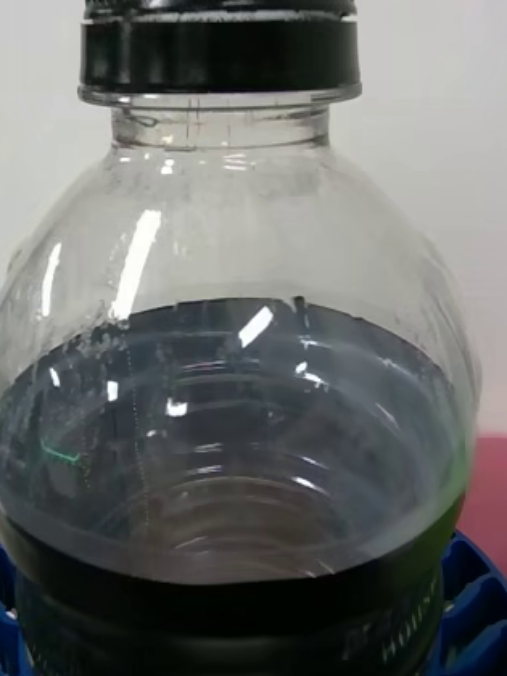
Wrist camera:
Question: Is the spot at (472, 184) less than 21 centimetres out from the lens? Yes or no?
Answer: no

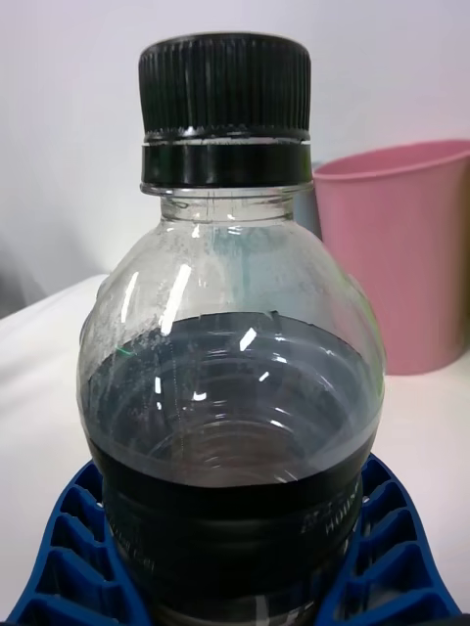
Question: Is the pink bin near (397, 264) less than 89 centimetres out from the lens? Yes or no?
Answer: yes

